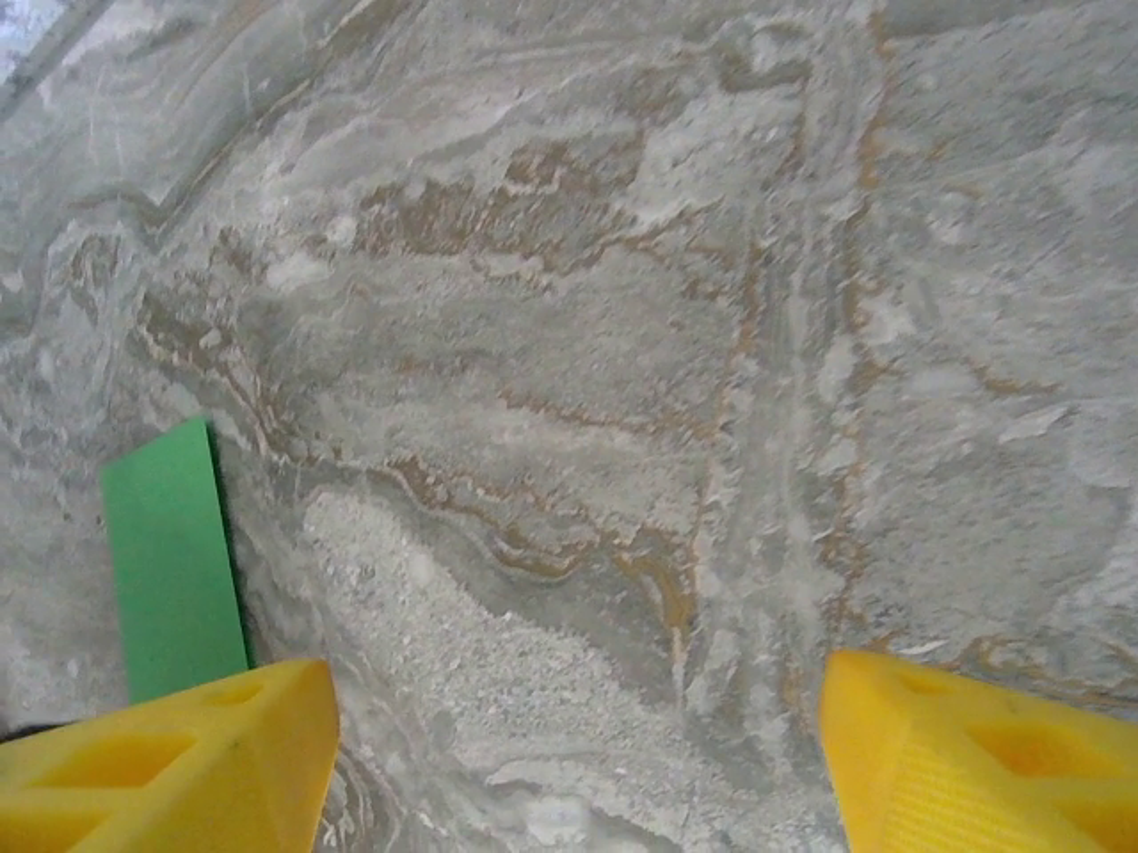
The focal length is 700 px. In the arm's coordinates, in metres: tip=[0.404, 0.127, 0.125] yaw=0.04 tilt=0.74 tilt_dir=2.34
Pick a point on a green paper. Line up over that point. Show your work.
Green paper: at (180, 617)
Going straight down, the gripper lands at: (787, 587)
Offset right in the picture ≈ -0.278 m
Offset up in the picture ≈ -0.029 m
Picture right, in the arm's axes = (cos(yaw), sin(yaw)) = (cos(0.04), sin(0.04)) = (0.999, 0.040)
Picture up, in the arm's axes = (-sin(yaw), cos(yaw)) = (-0.040, 0.999)
Move = offset right × picture right + offset up × picture up = -0.278 × (0.999, 0.040) + (-0.029) × (-0.040, 0.999) = (-0.277, -0.040) m
Goal = tip + move = (0.404, 0.127) + (-0.277, -0.040) = (0.127, 0.087) m
Length of the move = √((-0.277)² + (-0.040)²) = 0.280 m
Lined up already (within 0.02 m)? 0.280 ≥ 0.02, so no
